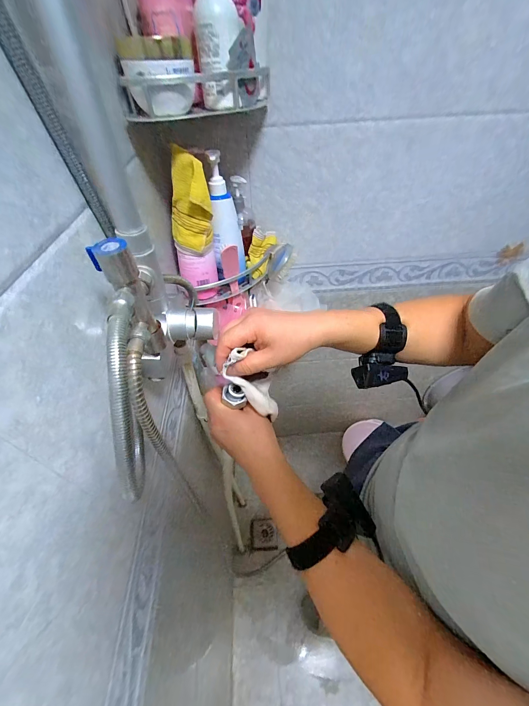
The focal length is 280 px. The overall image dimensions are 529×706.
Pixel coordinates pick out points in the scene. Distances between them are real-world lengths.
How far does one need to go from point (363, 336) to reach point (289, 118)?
397 millimetres

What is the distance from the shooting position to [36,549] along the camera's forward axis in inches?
7.59

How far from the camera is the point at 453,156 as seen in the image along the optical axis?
51.9 centimetres

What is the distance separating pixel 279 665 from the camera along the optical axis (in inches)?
35.48

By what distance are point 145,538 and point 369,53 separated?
0.722 metres

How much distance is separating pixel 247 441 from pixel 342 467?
42.47 inches

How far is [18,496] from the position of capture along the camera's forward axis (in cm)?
18.1

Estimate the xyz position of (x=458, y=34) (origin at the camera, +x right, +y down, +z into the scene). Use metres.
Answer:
(0.283, -0.463, 0.411)

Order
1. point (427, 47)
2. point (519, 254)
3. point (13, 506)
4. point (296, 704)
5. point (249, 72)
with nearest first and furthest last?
1. point (13, 506)
2. point (249, 72)
3. point (427, 47)
4. point (519, 254)
5. point (296, 704)

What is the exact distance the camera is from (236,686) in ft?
2.808

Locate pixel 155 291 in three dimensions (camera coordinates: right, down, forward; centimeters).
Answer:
(-12.2, -6.9, 31.6)

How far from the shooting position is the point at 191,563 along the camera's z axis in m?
1.001

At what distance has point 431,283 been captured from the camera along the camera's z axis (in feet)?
2.597

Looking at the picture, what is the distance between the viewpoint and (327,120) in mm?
469

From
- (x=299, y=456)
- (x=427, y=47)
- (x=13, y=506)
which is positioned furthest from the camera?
(x=299, y=456)

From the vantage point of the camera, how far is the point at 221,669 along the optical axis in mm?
870

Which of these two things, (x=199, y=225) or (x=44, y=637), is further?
(x=199, y=225)

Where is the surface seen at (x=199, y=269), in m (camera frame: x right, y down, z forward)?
(-0.121, -0.156, 0.527)

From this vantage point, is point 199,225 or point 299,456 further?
point 299,456

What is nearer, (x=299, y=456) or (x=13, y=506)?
(x=13, y=506)

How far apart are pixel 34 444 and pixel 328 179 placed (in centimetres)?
61.8

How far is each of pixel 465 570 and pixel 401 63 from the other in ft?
2.075

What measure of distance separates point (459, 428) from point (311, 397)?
3.038 ft
